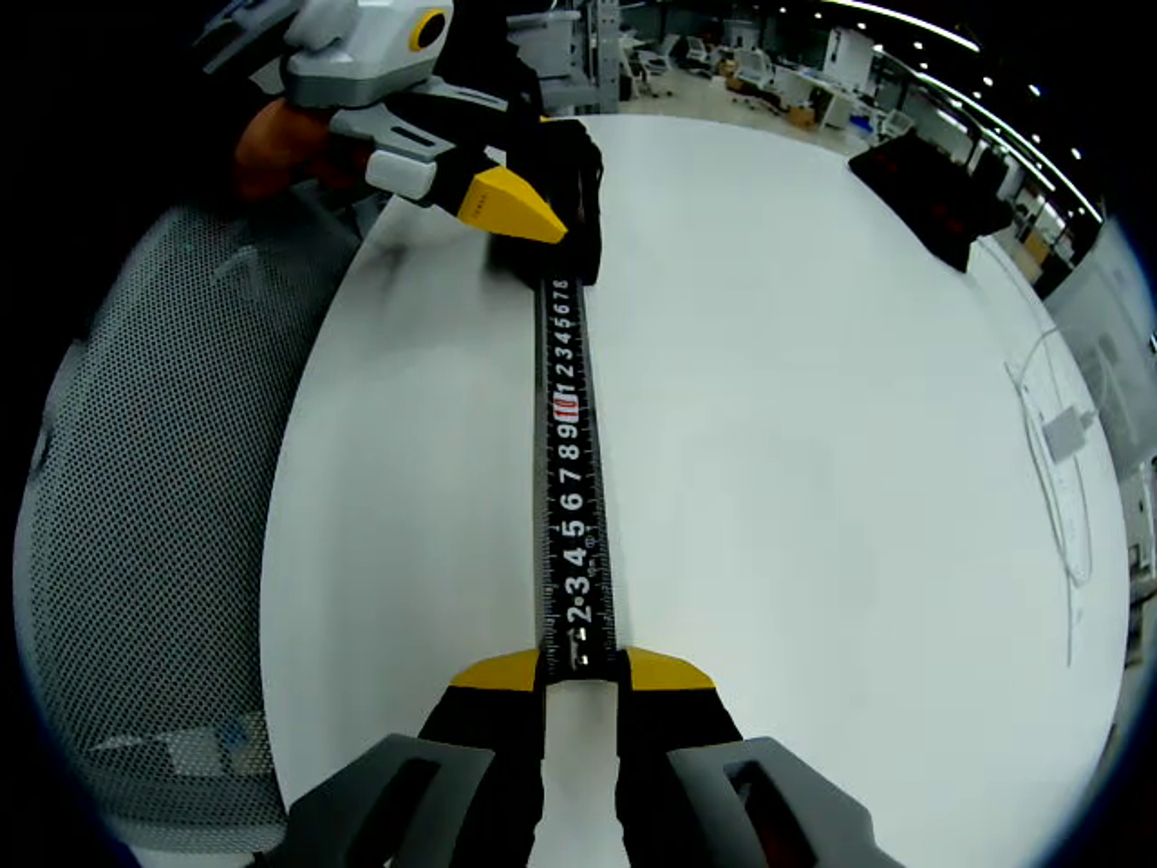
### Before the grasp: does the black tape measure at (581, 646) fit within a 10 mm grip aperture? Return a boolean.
False

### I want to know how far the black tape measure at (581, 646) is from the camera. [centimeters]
That's 11 cm.

